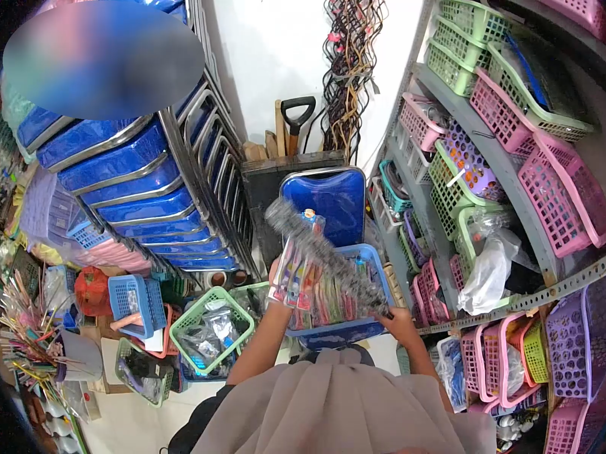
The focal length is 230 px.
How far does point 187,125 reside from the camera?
1.441 feet

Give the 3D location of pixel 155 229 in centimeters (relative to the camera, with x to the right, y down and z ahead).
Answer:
(-47.7, 0.8, 63.6)

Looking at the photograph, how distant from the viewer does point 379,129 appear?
1.083 m

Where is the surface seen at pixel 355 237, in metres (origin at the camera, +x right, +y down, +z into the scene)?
(0.227, 0.046, 0.981)

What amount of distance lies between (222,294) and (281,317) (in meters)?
0.862

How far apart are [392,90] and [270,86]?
0.544 metres

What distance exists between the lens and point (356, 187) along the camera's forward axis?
0.833m

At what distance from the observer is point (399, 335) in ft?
1.494

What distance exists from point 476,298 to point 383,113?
92.7 cm

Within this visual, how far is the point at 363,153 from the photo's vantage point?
126.1 centimetres

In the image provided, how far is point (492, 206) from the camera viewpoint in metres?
0.587

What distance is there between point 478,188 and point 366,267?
537 mm

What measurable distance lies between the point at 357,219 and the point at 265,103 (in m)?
0.678

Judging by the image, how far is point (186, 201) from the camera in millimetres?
528

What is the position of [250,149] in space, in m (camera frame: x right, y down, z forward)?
(-0.223, -0.321, 0.914)

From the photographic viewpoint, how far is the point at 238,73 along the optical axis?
778mm

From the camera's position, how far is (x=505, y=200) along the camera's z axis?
21.57 inches

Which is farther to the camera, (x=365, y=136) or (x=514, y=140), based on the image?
(x=365, y=136)

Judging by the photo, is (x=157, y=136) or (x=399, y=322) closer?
(x=157, y=136)

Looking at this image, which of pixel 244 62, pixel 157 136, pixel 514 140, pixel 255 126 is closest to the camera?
pixel 157 136

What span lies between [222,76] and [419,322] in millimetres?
1501

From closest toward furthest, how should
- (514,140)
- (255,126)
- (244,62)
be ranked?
(514,140), (244,62), (255,126)

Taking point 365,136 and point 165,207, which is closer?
point 165,207
